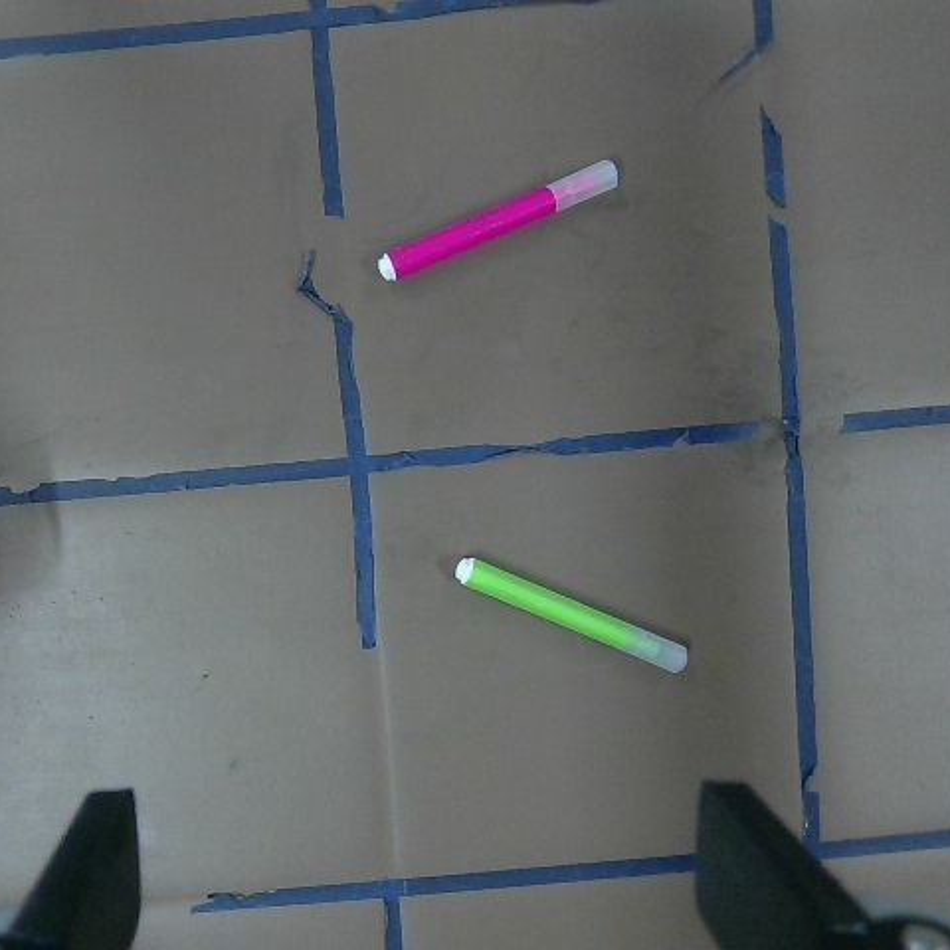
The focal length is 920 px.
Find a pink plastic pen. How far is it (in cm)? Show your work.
Location: (598, 179)
Edges: (381, 270), (616, 171)
Size in pixels = √((616 - 381)² + (270 - 171)²) = 255 px
True size ≈ 13.5 cm
Distance from the camera = focal length × true size / size in pixels = 920 × 13.5 / 255 = 48.7 cm
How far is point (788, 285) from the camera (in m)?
0.497
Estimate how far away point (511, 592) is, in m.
0.494
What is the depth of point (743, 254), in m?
0.497
